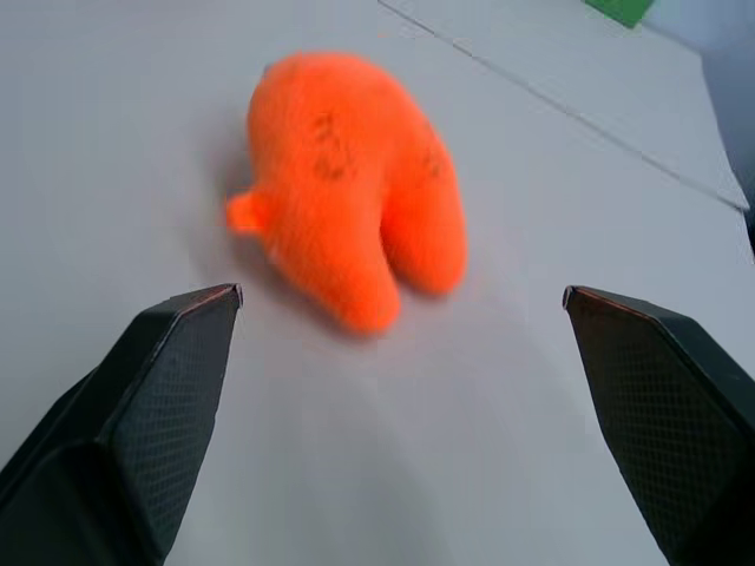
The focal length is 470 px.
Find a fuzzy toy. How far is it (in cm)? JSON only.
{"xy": [352, 197], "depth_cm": 15.5}
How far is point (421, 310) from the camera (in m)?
0.20
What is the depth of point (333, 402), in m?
0.17
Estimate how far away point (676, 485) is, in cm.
6.6
